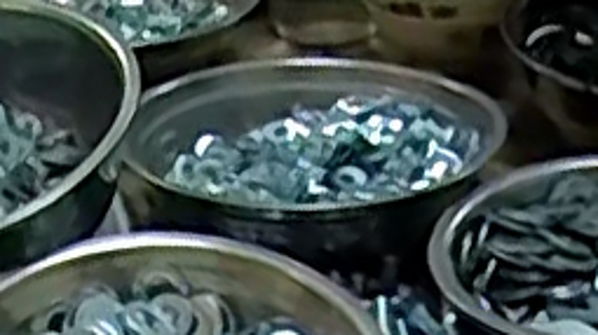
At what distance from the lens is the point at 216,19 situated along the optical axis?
3.078ft

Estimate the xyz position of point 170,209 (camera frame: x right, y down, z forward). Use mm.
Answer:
(-71, 23, 731)

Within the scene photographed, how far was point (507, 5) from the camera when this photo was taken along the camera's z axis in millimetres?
892

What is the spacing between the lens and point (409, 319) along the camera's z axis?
0.668 metres

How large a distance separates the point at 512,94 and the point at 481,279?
321 millimetres

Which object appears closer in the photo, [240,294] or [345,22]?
[240,294]

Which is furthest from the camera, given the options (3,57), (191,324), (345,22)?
(345,22)

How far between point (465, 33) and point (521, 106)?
86 millimetres

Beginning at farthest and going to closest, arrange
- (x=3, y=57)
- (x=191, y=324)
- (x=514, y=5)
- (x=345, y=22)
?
1. (x=345, y=22)
2. (x=514, y=5)
3. (x=3, y=57)
4. (x=191, y=324)

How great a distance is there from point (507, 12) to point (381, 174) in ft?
0.554

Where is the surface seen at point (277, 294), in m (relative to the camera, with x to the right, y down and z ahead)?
(-0.009, 0.055, 0.572)

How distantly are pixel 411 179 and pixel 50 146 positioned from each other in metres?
0.210

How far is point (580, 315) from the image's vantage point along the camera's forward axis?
65.7 cm

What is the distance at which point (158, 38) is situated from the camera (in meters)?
0.952

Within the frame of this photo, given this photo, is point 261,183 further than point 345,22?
No

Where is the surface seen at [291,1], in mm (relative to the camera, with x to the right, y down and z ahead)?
(-6, -136, 1086)

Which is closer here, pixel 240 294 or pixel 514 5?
pixel 240 294

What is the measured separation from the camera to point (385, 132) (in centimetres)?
82.5

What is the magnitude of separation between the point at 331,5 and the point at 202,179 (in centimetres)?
31.3

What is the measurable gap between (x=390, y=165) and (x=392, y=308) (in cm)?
15.1

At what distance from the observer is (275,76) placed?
2.884 ft

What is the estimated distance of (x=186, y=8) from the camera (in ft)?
3.297

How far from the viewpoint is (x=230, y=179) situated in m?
0.789
